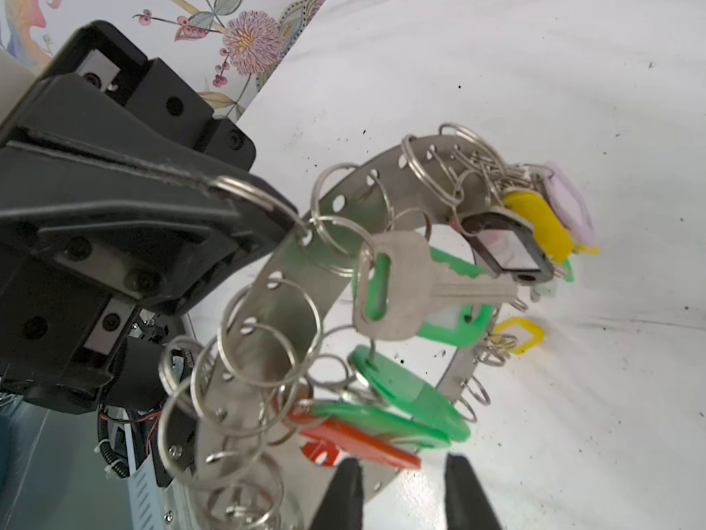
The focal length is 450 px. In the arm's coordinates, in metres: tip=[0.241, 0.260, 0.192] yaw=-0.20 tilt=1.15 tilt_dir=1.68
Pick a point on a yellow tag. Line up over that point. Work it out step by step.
Yellow tag: pixel (539, 223)
Spot straight below the gripper: (603, 519)
Error right in the picture ≈ 0.034 m, ignoring height (the point only appears left of the landing spot because of the viewpoint)
Error up in the picture ≈ 0.066 m
Picture right, in the arm's axes = (cos(yaw), sin(yaw)) = (cos(-0.20), sin(-0.20)) = (0.980, -0.199)
Picture up, in the arm's axes = (-sin(yaw), cos(yaw)) = (0.199, 0.980)
Move = error right * picture right + error up * picture up = 0.034 * (0.980, -0.199) + 0.066 * (0.199, 0.980) = (0.046, 0.058) m
New position = tip + move = (0.241, 0.260) + (0.046, 0.058) = (0.287, 0.318) m
Distance to move = sqrt(0.046^2 + 0.058^2) = 0.074 m
Already lined up (within 0.02 m)? 0.074 >= 0.02, so no
